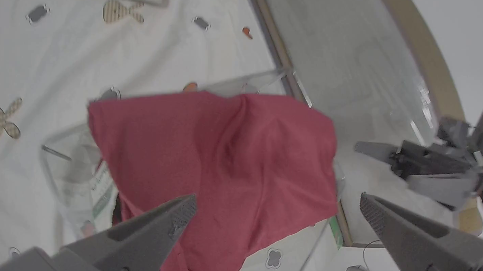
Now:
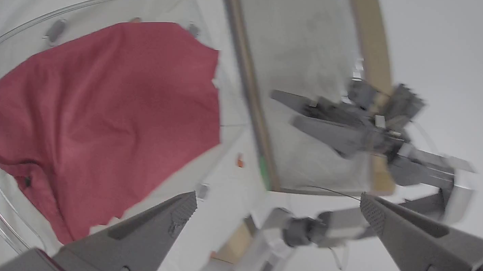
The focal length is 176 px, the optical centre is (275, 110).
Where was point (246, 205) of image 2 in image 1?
[318, 268]
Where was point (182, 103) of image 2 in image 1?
[258, 178]
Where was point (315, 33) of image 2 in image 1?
[374, 73]
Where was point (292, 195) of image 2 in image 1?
[367, 250]
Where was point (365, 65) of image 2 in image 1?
[432, 97]
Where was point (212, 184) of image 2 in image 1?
[284, 249]
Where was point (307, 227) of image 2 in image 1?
out of view
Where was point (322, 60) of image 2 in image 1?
[387, 100]
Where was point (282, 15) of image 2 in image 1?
[335, 60]
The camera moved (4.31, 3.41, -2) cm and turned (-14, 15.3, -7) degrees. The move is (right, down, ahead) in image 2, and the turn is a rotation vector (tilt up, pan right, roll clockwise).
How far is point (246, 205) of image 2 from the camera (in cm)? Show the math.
In image 1: (318, 268)
Lens distortion: too large to triangulate
Estimated depth ≈ 48.7 cm
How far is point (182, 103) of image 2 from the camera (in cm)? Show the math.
In image 1: (258, 178)
Lens distortion: too large to triangulate
Estimated depth ≈ 22.1 cm
